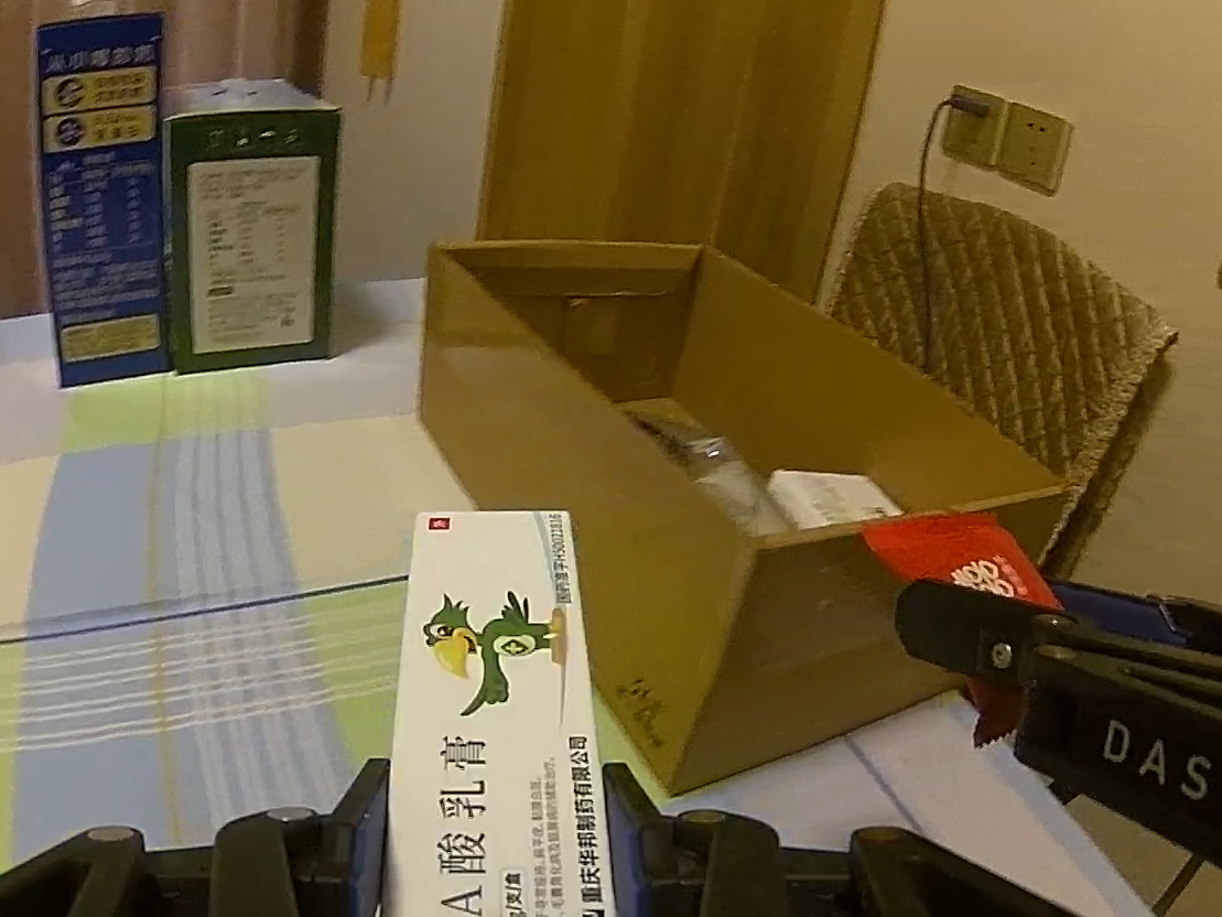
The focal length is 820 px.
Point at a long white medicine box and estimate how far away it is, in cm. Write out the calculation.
Position in the image: (497, 713)
Opposite edges: (391, 756), (600, 758)
Span in pixels = sqrt((600 - 391)^2 + (758 - 756)^2) = 209 px
True span ≈ 3.7 cm
Depth = focal length * true span / span in pixels = 820 * 3.7 / 209 = 14.5 cm
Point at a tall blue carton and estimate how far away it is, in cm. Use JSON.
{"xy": [98, 208], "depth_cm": 48.4}
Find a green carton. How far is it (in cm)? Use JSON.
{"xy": [251, 230], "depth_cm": 53.7}
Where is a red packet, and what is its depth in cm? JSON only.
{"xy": [959, 564], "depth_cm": 17.6}
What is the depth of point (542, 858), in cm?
12.8
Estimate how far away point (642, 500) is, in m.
0.309
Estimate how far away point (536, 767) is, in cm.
14.2
